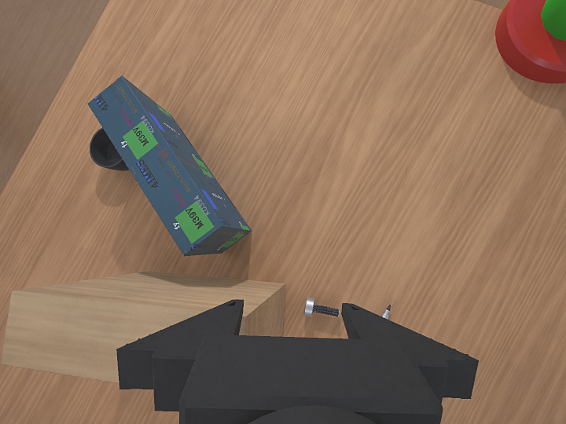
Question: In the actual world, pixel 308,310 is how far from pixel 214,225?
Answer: 105 mm

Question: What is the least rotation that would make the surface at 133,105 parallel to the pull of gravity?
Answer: 90°

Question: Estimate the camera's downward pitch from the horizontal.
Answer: 79°

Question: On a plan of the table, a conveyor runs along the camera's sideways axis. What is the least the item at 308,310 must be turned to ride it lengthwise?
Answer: 10°

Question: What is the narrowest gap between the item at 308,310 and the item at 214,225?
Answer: 75 mm

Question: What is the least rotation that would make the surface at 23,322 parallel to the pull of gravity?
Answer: 90°

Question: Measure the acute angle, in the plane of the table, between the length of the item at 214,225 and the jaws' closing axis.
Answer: 52°

